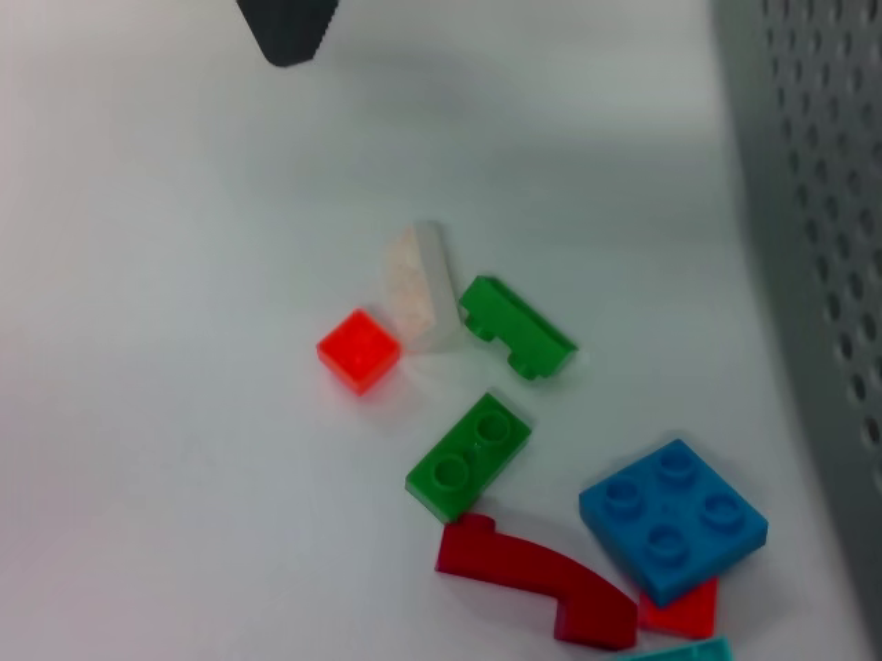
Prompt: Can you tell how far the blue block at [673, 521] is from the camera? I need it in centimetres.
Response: 19.9 centimetres

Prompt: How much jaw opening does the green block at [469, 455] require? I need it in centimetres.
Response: 1.6 centimetres

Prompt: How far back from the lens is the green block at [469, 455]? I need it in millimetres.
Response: 210 millimetres

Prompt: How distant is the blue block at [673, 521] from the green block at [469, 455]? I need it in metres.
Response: 0.051 metres

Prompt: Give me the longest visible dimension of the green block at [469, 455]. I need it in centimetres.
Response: 3.3 centimetres

